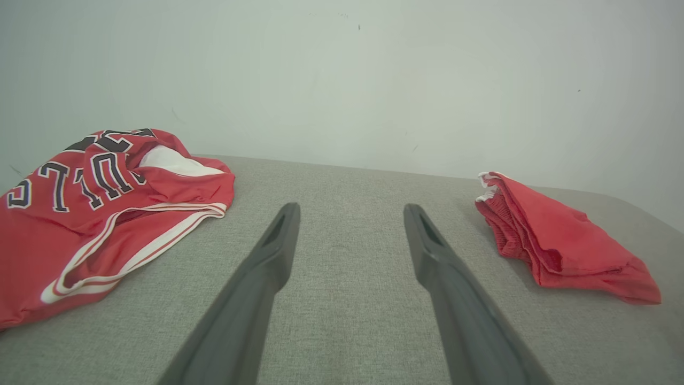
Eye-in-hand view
Pixel column 436, row 57 is at a depth of 56.3 cm.
From the viewpoint of this photo, pixel column 94, row 354 is 16.9 cm away.
Pixel column 515, row 79 lies at roughly 59.5 cm from the camera.
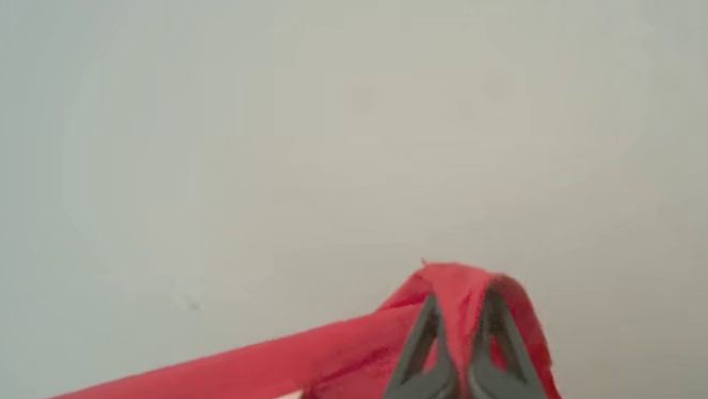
Pixel column 144, row 295 is at a depth of 50.2 cm.
From the viewpoint of this photo, pixel column 415, row 96 is 35.5 cm away.
Pixel column 399, row 214 lies at roughly 38.6 cm from the camera.
